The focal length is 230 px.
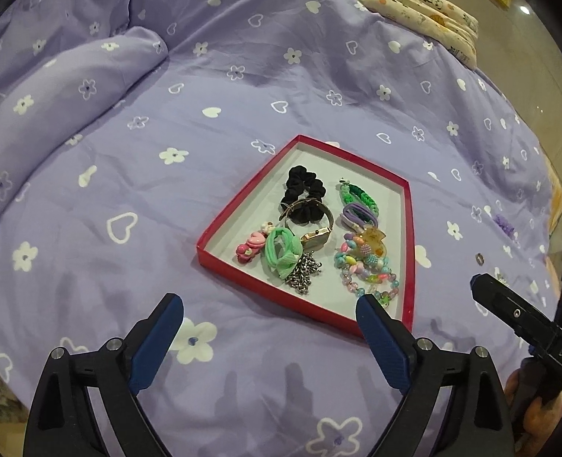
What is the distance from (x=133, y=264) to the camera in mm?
185

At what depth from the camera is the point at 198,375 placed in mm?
142

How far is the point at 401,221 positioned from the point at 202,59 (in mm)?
569

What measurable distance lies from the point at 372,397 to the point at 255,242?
7.19 inches

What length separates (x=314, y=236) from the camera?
0.757 ft

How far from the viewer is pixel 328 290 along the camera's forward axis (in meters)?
0.218

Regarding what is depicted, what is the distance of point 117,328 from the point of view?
14.6cm

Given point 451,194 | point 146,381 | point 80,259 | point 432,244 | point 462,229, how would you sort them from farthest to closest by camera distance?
point 451,194 > point 462,229 > point 432,244 > point 80,259 > point 146,381

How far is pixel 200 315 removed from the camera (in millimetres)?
175

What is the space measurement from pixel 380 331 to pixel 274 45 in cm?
57.3

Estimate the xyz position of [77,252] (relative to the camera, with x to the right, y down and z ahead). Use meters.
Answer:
(-0.213, 0.024, 0.170)

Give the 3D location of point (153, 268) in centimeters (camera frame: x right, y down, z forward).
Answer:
(-11.8, 3.7, 18.9)

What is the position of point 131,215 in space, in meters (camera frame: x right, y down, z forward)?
(-0.162, -0.015, 0.213)

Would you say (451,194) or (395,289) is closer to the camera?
(395,289)

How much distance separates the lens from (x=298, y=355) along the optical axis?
167mm

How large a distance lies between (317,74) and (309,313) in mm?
512

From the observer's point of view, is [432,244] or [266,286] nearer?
[266,286]

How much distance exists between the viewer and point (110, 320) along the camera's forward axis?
148mm

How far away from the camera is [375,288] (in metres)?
0.222

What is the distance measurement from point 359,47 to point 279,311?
0.584 m

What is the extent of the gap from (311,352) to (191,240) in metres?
0.155

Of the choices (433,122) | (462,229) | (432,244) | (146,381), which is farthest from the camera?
(433,122)
